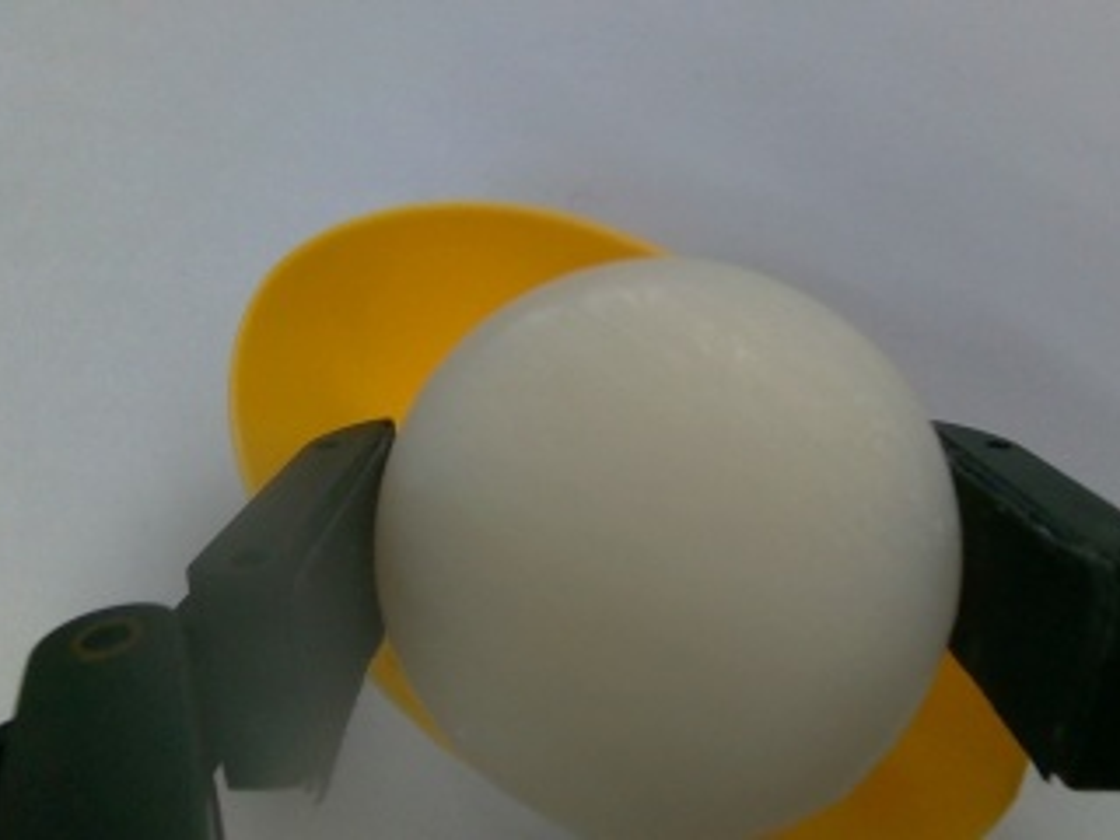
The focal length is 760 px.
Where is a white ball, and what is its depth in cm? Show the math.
Pixel: (666, 519)
Edges: (379, 549), (957, 549)
Size in pixels = 957 - 379 = 578 px
Actual size ≈ 6.1 cm
Depth = focal length * actual size / size in pixels = 760 * 6.1 / 578 = 8.0 cm
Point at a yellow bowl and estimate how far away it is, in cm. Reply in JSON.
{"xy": [369, 302], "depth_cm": 13.2}
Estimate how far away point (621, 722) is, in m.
0.077
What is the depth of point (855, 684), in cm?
7.5
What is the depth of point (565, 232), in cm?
12.3
